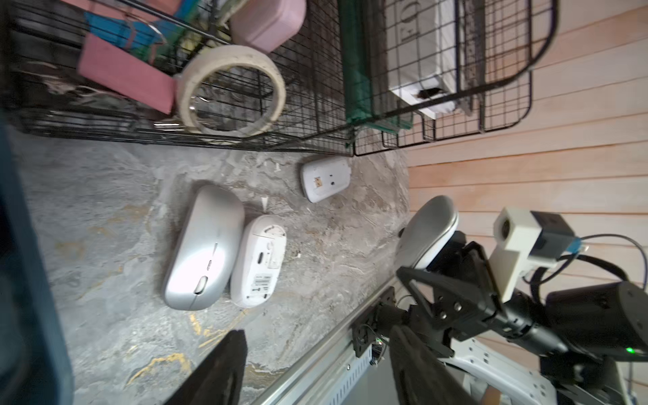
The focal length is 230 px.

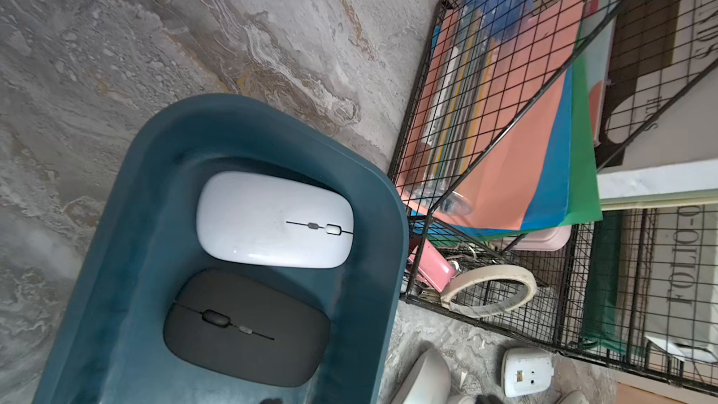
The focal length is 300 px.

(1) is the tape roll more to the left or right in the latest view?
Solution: Right
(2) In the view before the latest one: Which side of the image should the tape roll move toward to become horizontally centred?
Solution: Right
